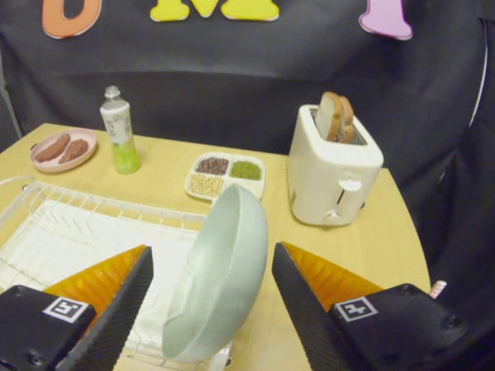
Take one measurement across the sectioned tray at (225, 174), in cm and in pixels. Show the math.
Actual span ~ 17.1 cm
Edge pixels: (188, 172), (264, 184)
Span in pixels = sqrt((264 - 188)**2 + (184 - 172)**2) = 77 px
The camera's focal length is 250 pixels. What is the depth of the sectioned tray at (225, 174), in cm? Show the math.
Depth = focal length * actual span / span in pixels = 250 * 17.1 / 77 = 55.5 cm
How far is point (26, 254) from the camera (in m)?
0.305
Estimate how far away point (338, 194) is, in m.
0.358
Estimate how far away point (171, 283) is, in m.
0.305
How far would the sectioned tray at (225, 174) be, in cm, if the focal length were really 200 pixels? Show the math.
Depth = focal length * actual span / span in pixels = 200 * 17.1 / 77 = 44.4 cm
